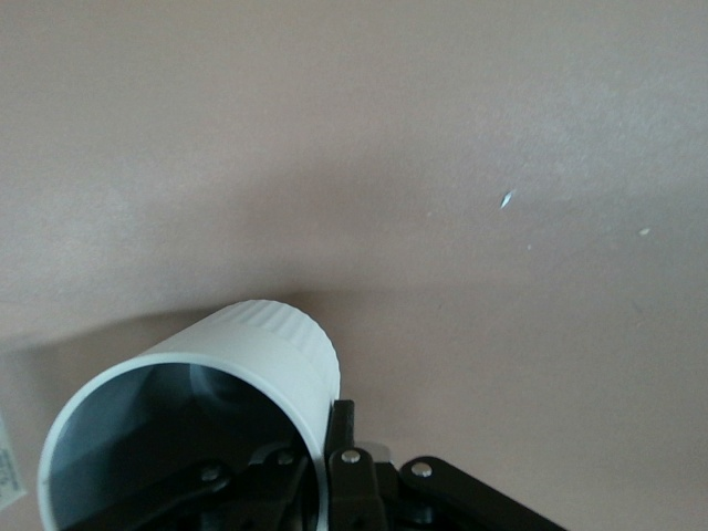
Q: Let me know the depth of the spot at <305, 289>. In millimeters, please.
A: It's about 225 millimeters away.
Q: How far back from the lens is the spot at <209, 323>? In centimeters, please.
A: I'd estimate 16.7 centimeters.
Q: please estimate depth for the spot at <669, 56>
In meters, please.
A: Roughly 0.198 meters from the viewpoint.
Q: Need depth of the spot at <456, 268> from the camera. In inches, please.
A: It's roughly 8.6 inches from the lens.
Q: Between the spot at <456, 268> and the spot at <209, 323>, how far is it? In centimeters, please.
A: About 12.1 centimeters, straight-line.
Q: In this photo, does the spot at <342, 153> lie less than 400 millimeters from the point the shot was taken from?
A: yes
